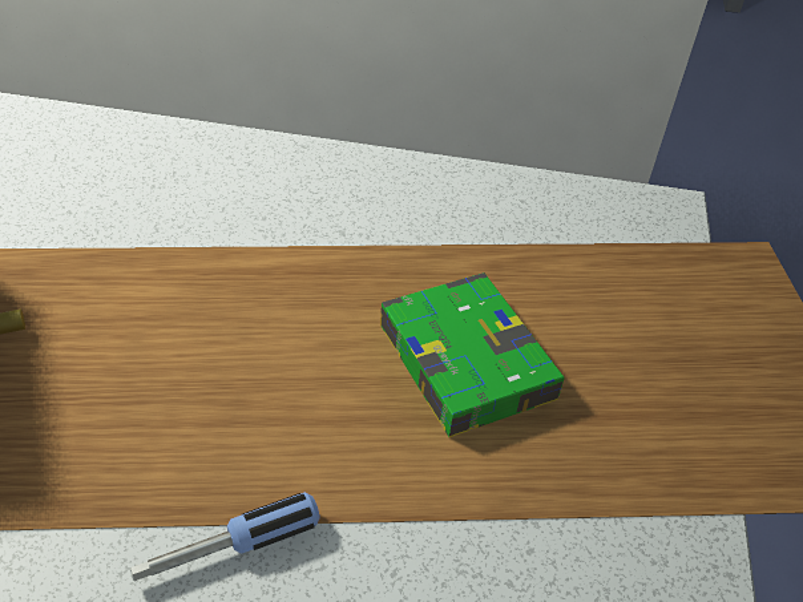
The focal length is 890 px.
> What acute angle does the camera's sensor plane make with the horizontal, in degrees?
Approximately 45 degrees
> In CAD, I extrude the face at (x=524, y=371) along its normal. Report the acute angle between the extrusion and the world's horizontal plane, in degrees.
Approximately 90 degrees
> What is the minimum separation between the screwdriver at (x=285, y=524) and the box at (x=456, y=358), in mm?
Approximately 101 millimetres
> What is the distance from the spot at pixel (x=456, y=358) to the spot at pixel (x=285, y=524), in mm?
Approximately 161 millimetres
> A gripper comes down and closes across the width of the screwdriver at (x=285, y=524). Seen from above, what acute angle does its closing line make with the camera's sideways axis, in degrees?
Approximately 60 degrees
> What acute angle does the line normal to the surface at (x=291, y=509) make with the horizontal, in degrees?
Approximately 82 degrees
